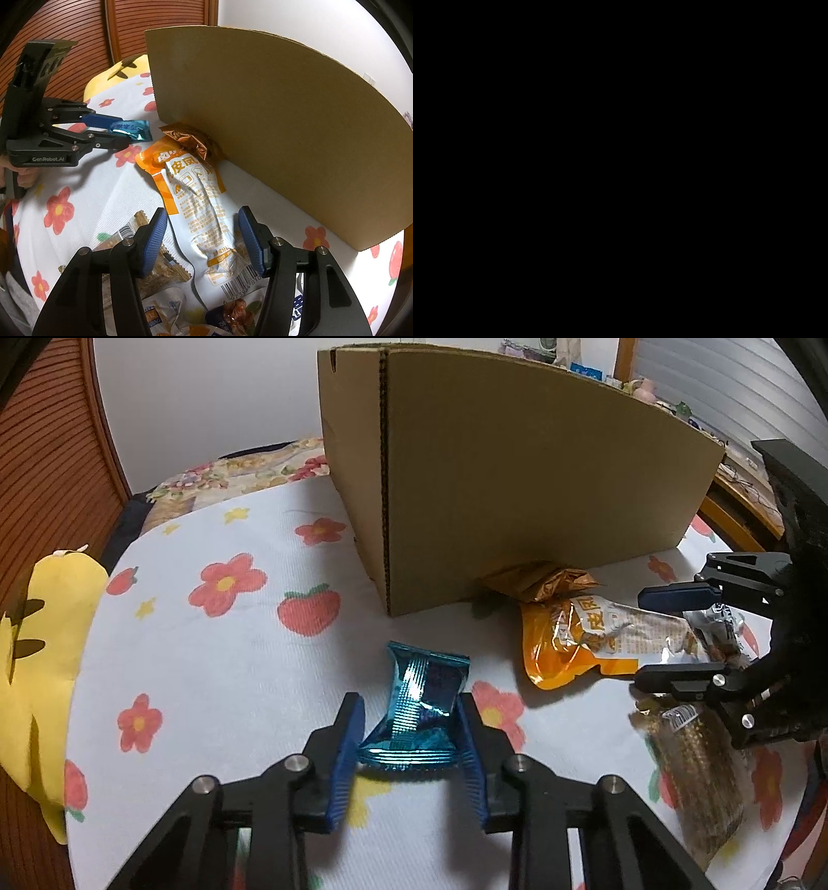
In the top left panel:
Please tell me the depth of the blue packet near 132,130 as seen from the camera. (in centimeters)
around 17 cm

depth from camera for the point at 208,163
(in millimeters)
around 144 mm

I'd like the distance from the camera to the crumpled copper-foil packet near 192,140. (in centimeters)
around 14 cm

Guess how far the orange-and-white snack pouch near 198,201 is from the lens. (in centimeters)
around 13 cm

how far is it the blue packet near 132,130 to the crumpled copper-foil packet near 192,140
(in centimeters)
around 8 cm

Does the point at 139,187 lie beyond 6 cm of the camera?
yes

